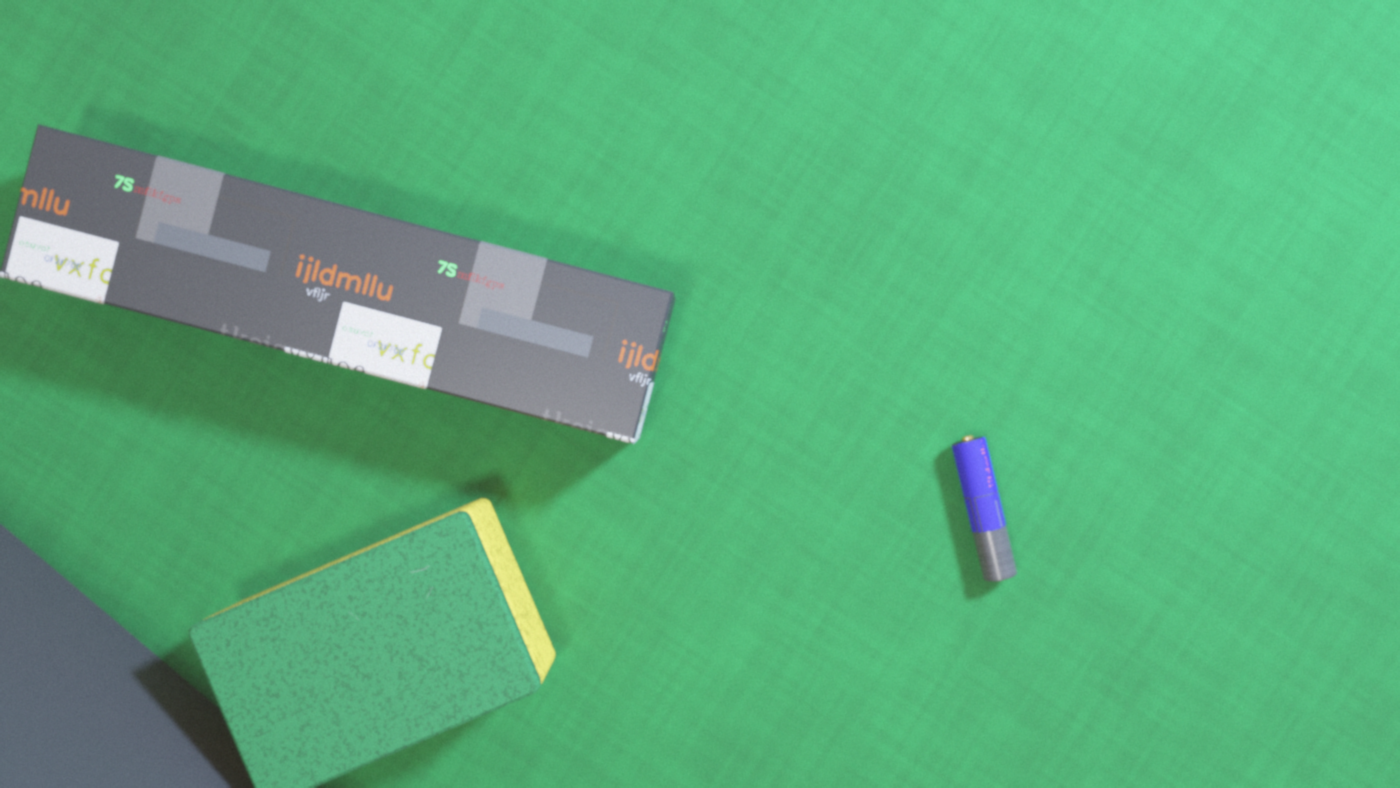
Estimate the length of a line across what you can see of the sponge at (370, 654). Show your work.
Real size ≈ 9.1 cm
Edge pixels: (224, 716), (526, 588)
Size in pixels = √((526 − 224)² + (716 − 588)²) = 328 px
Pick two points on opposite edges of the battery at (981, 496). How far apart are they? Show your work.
Real size ≈ 4.6 cm
Edge pixels: (967, 436), (1001, 580)
Size in pixels = √((1001 − 967)² + (580 − 436)²) = 148 px
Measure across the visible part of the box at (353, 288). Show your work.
Real size ≈ 18.9 cm
Edge pixels: (18, 200), (657, 368)
Size in pixels = √((657 − 18)² + (368 − 200)²) = 661 px
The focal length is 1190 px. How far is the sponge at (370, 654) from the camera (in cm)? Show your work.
Distance from the camera = focal length × real size / size in pixels = 1190 × 9.1 / 328 = 33.0 cm
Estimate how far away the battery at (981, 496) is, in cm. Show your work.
Distance from the camera = focal length × real size / size in pixels = 1190 × 4.6 / 148 = 37.0 cm
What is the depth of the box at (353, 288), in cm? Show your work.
Distance from the camera = focal length × real size / size in pixels = 1190 × 18.9 / 661 = 34.0 cm
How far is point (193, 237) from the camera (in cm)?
34.0
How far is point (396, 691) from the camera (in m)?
0.34
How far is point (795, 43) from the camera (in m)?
0.37
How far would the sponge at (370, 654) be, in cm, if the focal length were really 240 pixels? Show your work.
Distance from the camera = focal length × real size / size in pixels = 240 × 9.1 / 328 = 6.7 cm
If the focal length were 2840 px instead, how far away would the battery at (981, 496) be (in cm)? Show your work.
Distance from the camera = focal length × real size / size in pixels = 2840 × 4.6 / 148 = 88.3 cm
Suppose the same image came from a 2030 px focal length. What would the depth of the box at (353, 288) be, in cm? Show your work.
Distance from the camera = focal length × real size / size in pixels = 2030 × 18.9 / 661 = 58.0 cm
